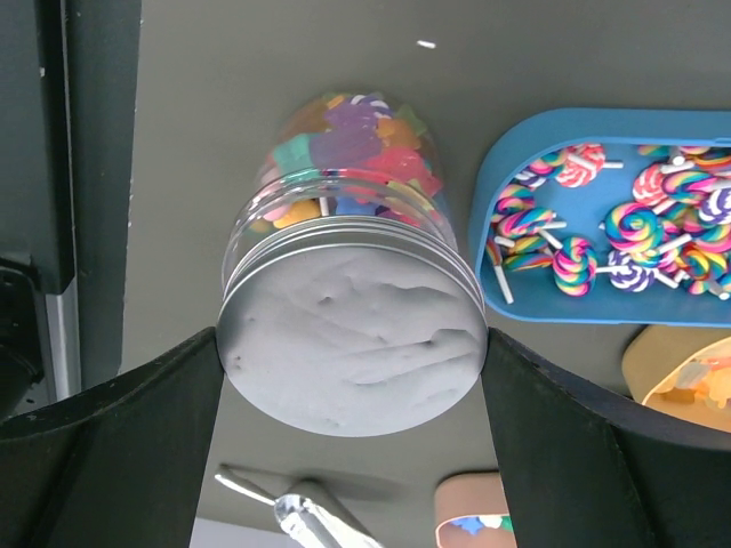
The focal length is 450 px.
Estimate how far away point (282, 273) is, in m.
0.121
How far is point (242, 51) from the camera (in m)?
0.197
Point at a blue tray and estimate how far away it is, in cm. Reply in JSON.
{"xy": [620, 130], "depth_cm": 17.5}
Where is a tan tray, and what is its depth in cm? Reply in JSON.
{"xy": [656, 359], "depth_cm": 27.3}
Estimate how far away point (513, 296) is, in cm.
23.9
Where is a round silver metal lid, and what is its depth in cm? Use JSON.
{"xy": [354, 330], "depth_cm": 13.1}
